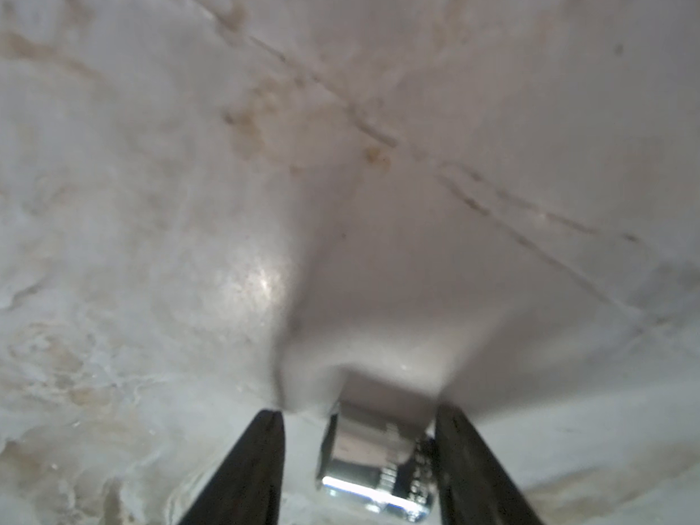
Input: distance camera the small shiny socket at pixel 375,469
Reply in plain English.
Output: 8.3cm from the camera.
